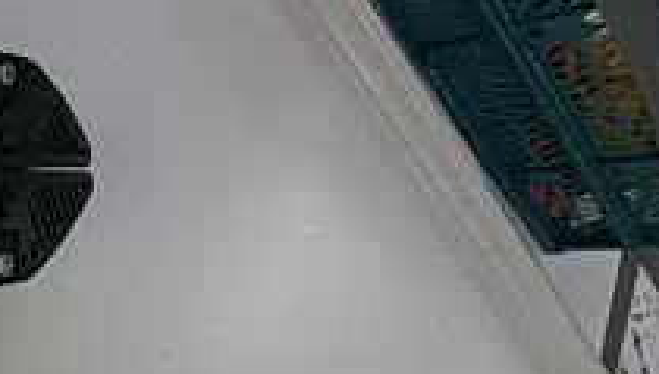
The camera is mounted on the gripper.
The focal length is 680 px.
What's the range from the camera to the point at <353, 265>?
roughly 37.7cm

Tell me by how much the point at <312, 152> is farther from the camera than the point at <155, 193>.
roughly 6.9cm

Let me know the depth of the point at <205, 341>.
roughly 30.3cm

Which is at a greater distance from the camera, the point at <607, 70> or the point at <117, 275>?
the point at <607, 70>

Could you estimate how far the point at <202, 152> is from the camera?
roughly 30.9cm

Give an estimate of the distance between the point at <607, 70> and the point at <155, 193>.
roughly 25.3cm

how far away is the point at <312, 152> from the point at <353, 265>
roughly 6.7cm

